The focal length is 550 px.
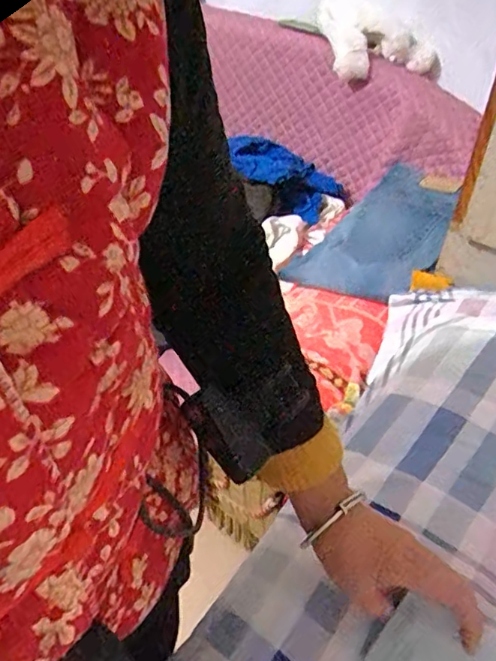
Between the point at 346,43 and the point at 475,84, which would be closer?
the point at 475,84

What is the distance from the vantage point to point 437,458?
571 millimetres

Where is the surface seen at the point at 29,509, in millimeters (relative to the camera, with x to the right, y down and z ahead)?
(-60, 49, 150)

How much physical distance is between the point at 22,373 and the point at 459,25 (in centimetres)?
114.0

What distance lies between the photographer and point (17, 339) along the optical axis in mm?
151

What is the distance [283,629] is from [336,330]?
46.6 cm

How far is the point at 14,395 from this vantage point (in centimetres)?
14.7

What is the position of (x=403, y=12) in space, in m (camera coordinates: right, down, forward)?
(0.319, -0.654, 1.131)

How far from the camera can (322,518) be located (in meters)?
0.432

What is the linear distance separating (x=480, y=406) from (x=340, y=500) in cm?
27.0

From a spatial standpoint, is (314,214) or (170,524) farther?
(314,214)

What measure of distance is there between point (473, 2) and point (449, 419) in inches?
31.34

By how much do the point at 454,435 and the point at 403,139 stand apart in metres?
0.708

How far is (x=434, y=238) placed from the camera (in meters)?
0.941

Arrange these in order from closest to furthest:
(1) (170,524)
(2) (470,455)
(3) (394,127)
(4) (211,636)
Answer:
1. (1) (170,524)
2. (4) (211,636)
3. (2) (470,455)
4. (3) (394,127)

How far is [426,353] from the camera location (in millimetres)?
704

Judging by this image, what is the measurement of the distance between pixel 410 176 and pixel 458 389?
1.848 feet

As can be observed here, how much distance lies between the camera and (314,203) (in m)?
1.193

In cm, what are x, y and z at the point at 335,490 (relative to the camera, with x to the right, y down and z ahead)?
(6.9, 12.6, 43.6)

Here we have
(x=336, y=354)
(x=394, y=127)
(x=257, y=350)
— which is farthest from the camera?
(x=394, y=127)

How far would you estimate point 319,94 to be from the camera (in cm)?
120.5

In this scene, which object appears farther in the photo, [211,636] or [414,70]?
[414,70]

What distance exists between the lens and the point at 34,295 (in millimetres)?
151
